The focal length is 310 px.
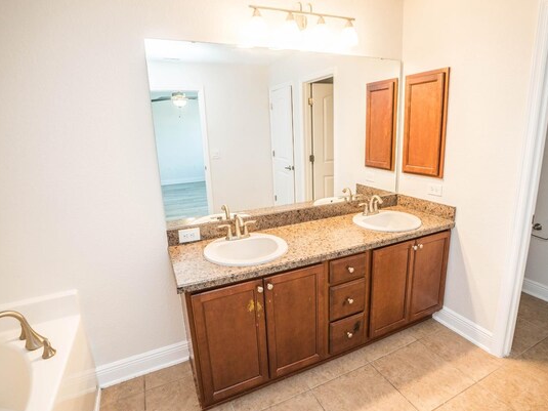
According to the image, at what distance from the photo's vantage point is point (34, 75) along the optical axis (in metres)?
1.49

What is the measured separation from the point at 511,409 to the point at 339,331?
939mm

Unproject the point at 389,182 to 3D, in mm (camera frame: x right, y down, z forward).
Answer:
(942, -183, 2458)

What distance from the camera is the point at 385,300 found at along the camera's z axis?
6.50 feet

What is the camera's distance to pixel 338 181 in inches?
94.7

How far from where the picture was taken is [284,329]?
66.7 inches

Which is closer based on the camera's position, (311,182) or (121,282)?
(121,282)

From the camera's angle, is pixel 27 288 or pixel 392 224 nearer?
pixel 27 288

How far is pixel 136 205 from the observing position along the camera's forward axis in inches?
69.7

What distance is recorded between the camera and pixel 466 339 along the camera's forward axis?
209 cm

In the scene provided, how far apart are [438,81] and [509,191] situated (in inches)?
33.0

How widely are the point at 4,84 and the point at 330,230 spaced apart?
182cm

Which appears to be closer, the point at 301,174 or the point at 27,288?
the point at 27,288

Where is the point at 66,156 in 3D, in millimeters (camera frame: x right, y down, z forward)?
(-1026, -245, 1601)

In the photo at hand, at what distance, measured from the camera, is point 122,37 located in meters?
1.59

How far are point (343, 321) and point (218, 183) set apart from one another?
1164mm

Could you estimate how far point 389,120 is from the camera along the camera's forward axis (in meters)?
2.34

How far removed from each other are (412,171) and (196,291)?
5.85 feet

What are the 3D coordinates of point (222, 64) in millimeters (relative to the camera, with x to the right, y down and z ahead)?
(-306, -860, 1899)

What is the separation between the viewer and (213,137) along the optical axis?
6.62 ft

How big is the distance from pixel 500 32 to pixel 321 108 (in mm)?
1121
